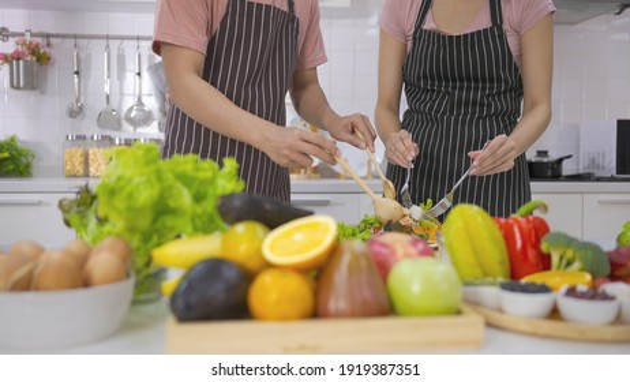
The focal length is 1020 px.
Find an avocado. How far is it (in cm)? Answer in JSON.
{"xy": [212, 292], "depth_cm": 103.8}
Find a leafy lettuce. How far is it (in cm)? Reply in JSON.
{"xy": [152, 199], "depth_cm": 112.5}
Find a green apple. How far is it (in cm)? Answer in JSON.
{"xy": [424, 287], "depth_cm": 106.4}
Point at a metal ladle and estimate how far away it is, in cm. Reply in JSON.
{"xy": [108, 111], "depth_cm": 338.3}
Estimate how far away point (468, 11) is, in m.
2.133
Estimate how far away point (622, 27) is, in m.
3.492
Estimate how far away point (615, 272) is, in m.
1.235
